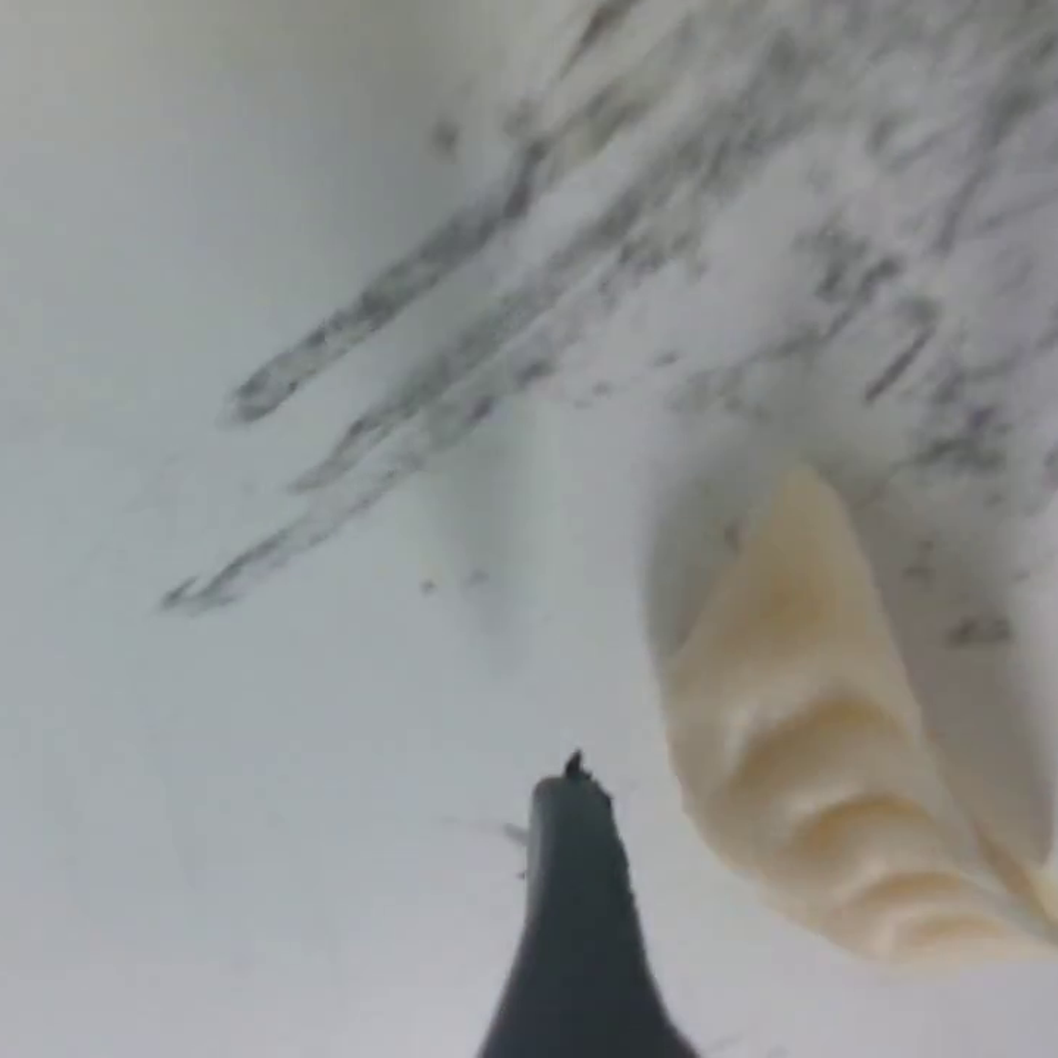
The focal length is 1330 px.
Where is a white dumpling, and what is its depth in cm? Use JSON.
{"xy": [826, 810], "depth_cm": 13.7}
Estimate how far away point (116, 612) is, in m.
0.147
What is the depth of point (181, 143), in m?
0.134
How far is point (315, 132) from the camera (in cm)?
13.4
